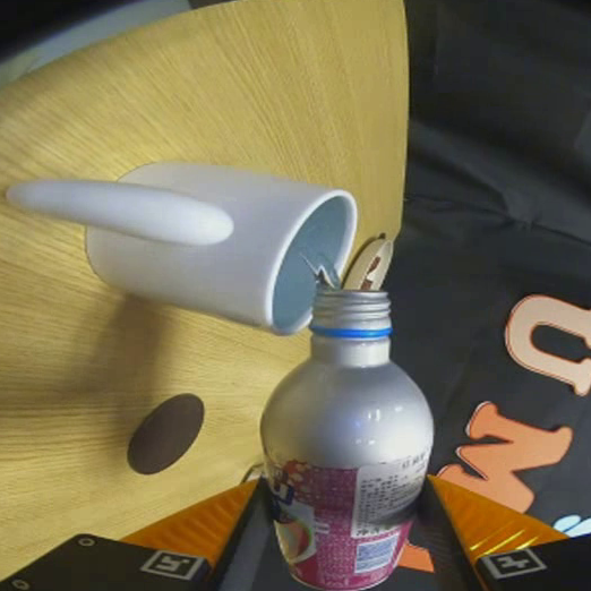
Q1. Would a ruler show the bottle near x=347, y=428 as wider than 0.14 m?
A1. no

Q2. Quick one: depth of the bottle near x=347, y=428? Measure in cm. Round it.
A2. 11 cm

